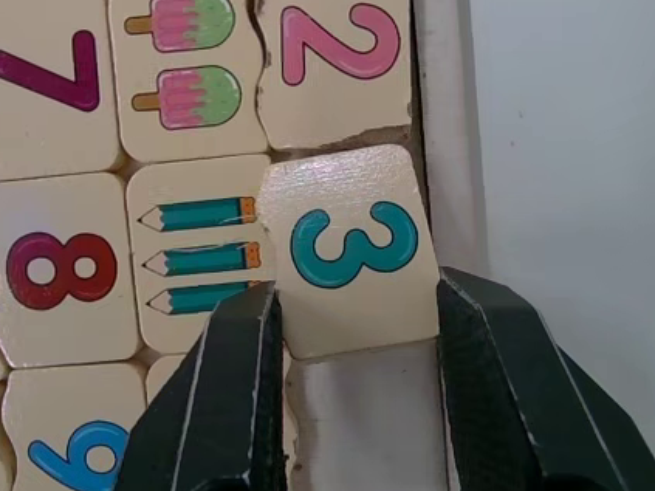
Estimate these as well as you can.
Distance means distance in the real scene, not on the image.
Q1. What's the spatial distance between the point at column 305, row 295 and the point at column 253, row 326?
A1. approx. 2.0 centimetres

Q2. Does the gap between the lens and the point at column 582, row 223 exceed 5 centimetres?
A2. yes

Q3. 13 centimetres: is the point at column 253, row 326 farther than that from the camera?
A3. no

Q4. When you look at this photo, can you tell me which of the two, the point at column 48, row 367 or the point at column 253, row 333, is positioned farther away from the camera that took it?
A4. the point at column 48, row 367

Q5. Depth estimate for the point at column 305, row 295, please.
A5. approx. 10.1 centimetres

Q6. Estimate the camera's range to the point at column 471, row 70.
A6. approx. 11.2 centimetres

Q7. Estimate how far the point at column 471, row 70 lies from the point at column 377, row 321 in the physical scene.
A7. approx. 5.0 centimetres

Q8. Can you estimate how far the point at column 48, row 367 is from the point at column 253, row 333?
A8. approx. 5.5 centimetres

